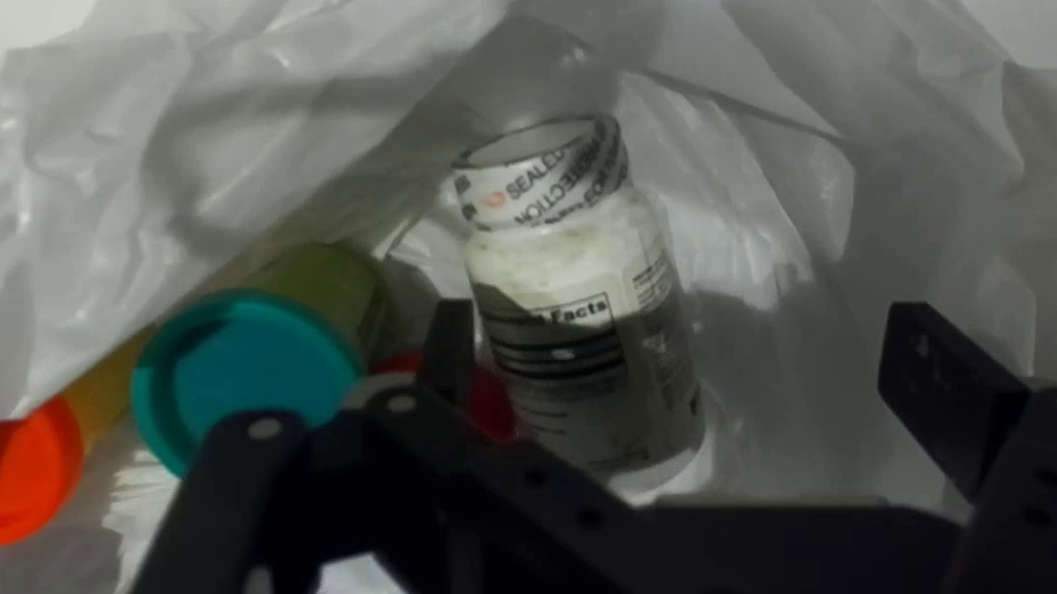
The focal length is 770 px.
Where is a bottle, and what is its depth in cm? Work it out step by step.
Location: (574, 311)
Opposite edges: (531, 127), (626, 470)
Size in pixels = sqrt((626 - 531)**2 + (470 - 127)**2) = 356 px
Physical size ~ 8.1 cm
Depth = focal length * physical size / size in pixels = 770 * 8.1 / 356 = 17.5 cm
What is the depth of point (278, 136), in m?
0.131
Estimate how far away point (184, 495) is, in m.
0.094
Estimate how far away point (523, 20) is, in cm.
16.8
